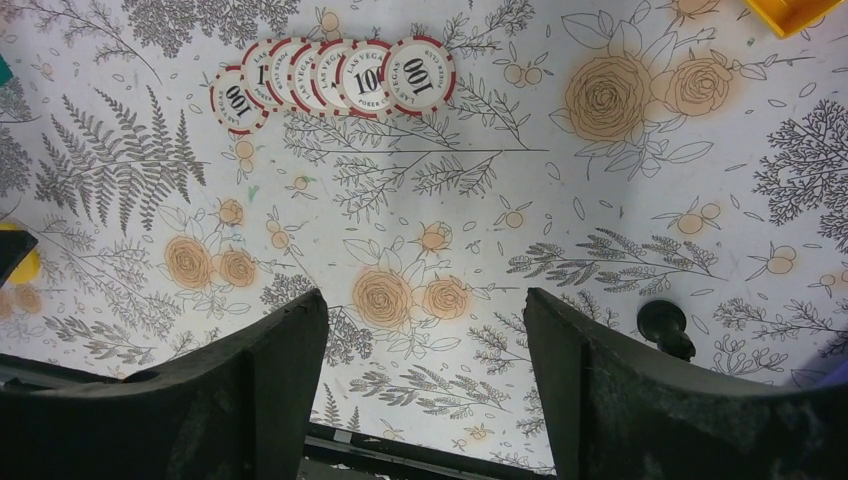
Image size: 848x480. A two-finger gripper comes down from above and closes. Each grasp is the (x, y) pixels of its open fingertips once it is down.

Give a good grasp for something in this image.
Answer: [[338, 19], [340, 136]]

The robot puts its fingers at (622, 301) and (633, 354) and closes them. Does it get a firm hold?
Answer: No

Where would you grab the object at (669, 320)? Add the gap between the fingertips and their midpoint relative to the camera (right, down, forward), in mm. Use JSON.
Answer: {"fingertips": [[657, 295], [667, 350]], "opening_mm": 33, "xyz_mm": [126, 42, 230]}

